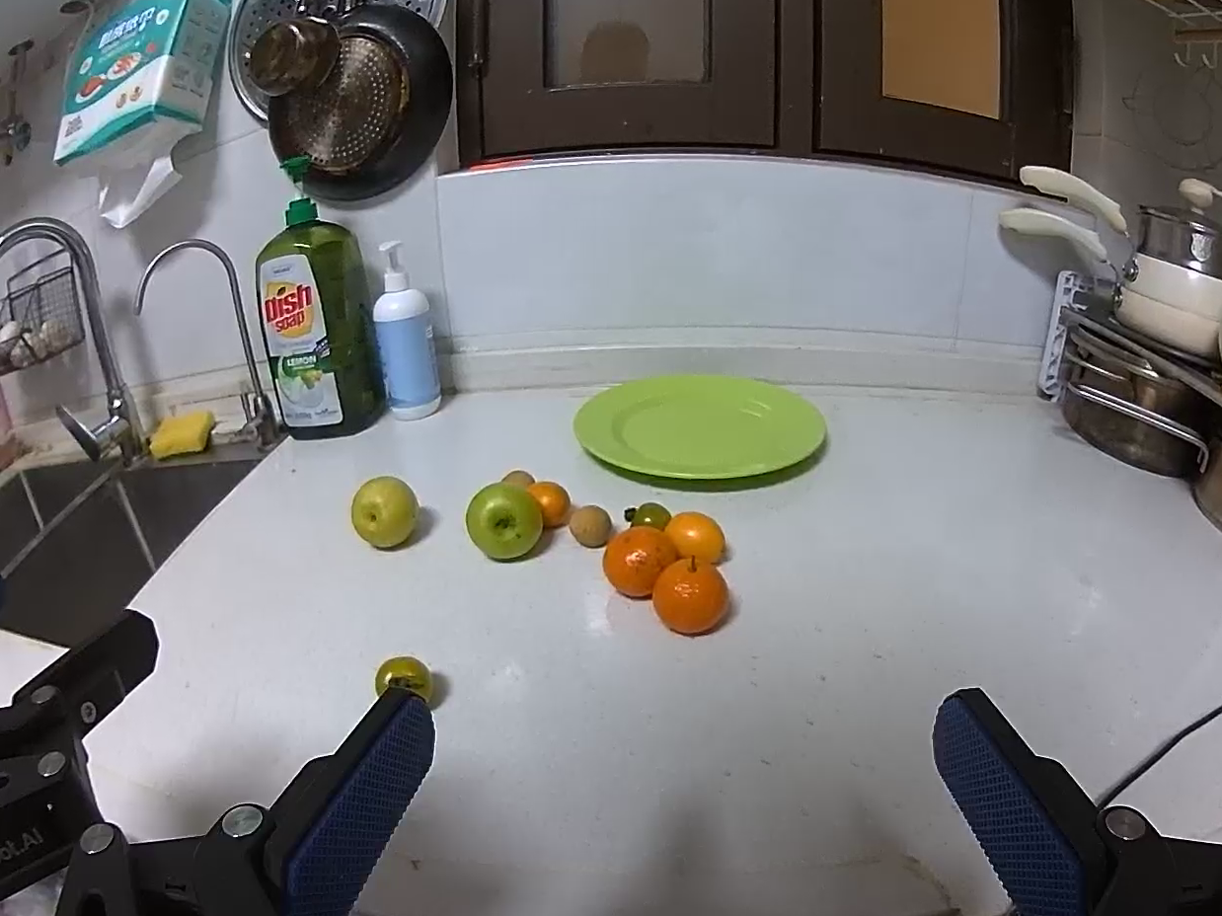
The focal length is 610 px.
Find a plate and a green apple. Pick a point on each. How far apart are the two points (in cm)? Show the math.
Plate: pixel (666, 425), depth: about 56.3 cm
Green apple: pixel (502, 514), depth: about 37.1 cm
Gap across the image: about 12.7 cm
Depth gap = 56.3 - 37.1 = 19.2 cm
Total distance = sqrt(gap across the image^2 + depth gap^2) = sqrt(12.7^2 + 19.2^2) = 23.0 cm
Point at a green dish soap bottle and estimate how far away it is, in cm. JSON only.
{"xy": [316, 301], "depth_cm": 49.0}
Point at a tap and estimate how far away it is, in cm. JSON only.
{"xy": [256, 408], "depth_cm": 57.1}
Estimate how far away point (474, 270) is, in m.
0.610
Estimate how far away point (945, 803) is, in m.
0.235
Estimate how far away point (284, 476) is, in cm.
50.0
